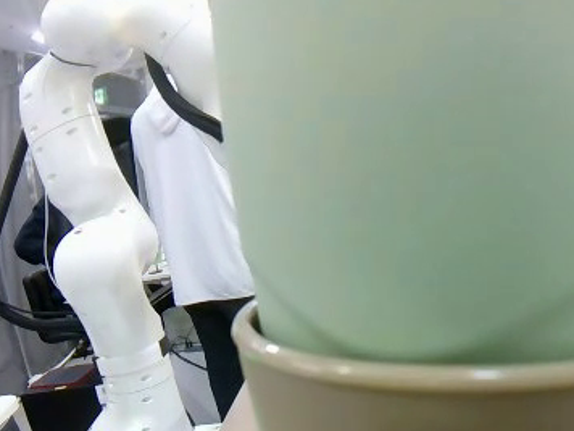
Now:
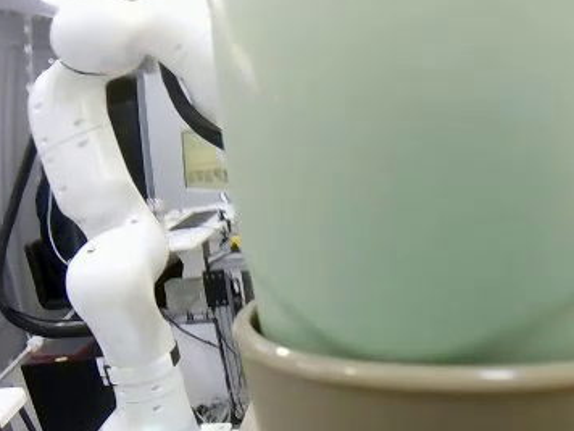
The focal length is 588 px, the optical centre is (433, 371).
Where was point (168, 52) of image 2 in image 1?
[154, 40]
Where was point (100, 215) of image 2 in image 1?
[88, 204]
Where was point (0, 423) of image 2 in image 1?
out of view
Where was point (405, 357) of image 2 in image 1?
moved
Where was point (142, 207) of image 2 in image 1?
[131, 198]
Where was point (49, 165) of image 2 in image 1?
[38, 154]
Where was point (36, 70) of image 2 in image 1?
hidden
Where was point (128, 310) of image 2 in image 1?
[115, 293]
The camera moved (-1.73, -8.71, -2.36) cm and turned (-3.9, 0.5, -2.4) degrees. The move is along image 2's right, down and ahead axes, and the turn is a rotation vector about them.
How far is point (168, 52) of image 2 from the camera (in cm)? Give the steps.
Same point in image 1: (154, 40)
Lens distortion: too large to triangulate
Depth by eye ~ 60.6 cm
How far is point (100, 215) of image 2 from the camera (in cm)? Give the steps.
Same point in image 1: (88, 204)
Lens distortion: too large to triangulate
Depth by eye ~ 68.5 cm
